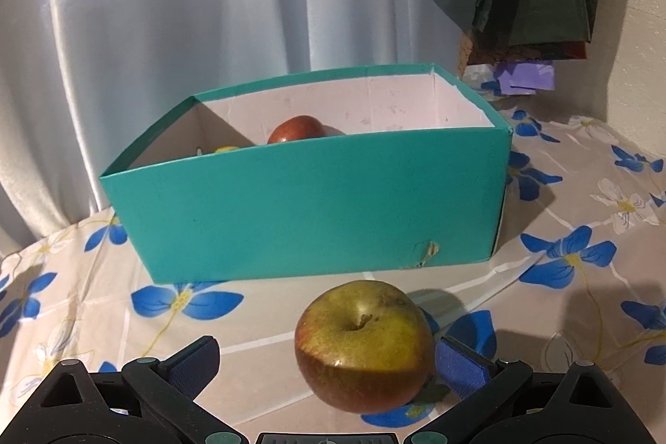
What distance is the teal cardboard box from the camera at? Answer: 8.7 in.
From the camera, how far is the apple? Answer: 5.7 in.
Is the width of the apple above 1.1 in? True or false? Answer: True.
